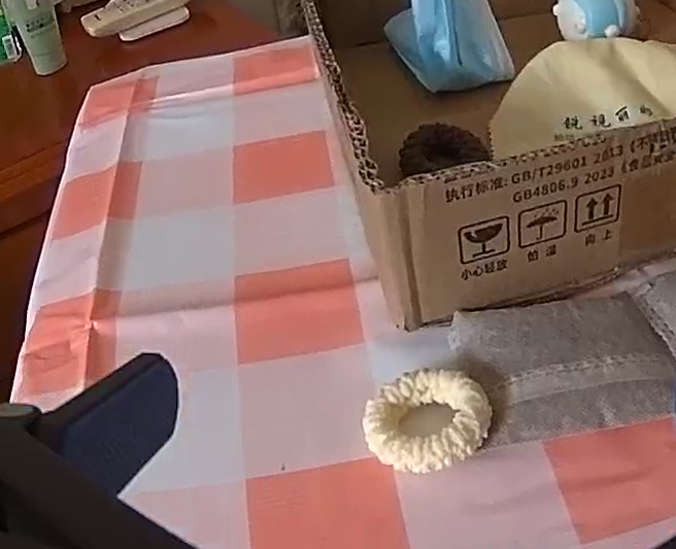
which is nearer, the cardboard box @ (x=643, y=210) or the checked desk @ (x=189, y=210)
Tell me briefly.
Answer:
The cardboard box is nearer the lens.
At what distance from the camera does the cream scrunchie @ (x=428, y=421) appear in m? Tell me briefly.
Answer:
0.280 metres, roughly.
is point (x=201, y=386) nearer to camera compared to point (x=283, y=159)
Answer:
yes
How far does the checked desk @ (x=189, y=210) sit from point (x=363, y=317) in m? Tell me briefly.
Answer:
About 0.127 metres apart.
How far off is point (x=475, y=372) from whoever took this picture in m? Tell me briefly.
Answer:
0.291 metres or so.
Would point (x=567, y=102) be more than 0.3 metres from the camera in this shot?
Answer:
yes
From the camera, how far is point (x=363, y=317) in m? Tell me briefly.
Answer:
That's 0.332 metres.
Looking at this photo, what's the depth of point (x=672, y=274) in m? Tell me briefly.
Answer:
Estimated at 0.303 metres.
